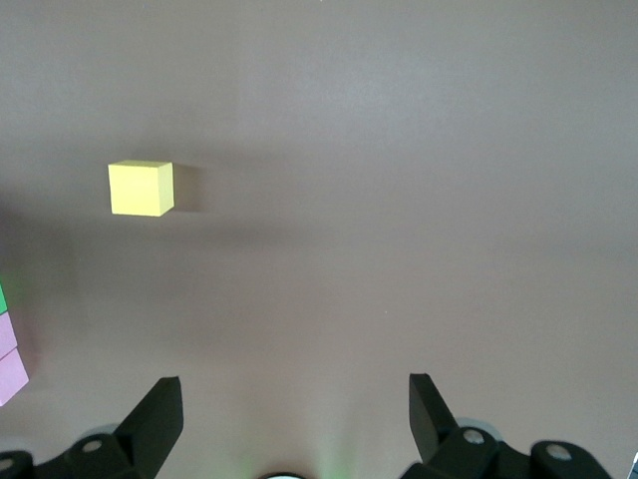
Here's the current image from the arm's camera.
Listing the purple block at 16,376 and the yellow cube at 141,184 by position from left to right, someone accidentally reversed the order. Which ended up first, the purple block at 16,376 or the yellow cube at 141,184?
the yellow cube
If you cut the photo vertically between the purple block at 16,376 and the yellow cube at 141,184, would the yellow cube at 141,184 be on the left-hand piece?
no
